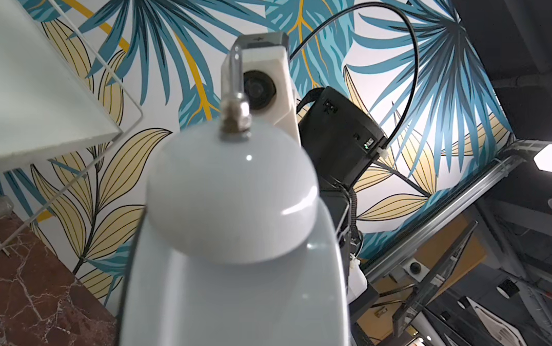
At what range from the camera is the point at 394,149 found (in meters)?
0.825

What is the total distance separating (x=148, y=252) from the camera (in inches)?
2.62

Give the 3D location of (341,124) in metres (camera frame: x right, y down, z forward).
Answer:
(0.044, -0.031, 0.260)

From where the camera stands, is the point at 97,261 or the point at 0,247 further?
the point at 97,261

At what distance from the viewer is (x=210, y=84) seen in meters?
0.709

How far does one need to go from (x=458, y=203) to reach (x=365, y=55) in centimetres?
38.6

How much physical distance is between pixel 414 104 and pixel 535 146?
0.846 feet

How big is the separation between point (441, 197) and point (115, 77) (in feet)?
2.524

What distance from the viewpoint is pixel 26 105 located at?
0.460 ft

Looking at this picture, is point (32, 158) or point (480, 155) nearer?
point (32, 158)

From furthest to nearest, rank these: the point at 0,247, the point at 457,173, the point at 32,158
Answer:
the point at 457,173 → the point at 0,247 → the point at 32,158

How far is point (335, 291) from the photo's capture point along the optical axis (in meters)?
0.071

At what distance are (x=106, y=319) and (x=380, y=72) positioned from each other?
752mm

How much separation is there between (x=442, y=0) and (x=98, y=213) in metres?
0.827

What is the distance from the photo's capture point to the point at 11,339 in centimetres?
42.3

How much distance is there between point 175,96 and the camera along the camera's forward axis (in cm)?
69.6

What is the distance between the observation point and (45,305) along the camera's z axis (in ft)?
1.710

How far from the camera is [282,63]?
17.0 centimetres

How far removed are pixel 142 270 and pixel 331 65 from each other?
741 millimetres

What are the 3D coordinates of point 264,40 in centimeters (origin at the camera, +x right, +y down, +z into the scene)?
(-0.8, -6.1, 17.9)

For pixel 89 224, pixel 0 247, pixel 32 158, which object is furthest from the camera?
pixel 89 224

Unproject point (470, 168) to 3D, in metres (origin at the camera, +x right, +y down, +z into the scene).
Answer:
(0.437, -0.003, 0.883)

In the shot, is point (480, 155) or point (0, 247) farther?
point (480, 155)
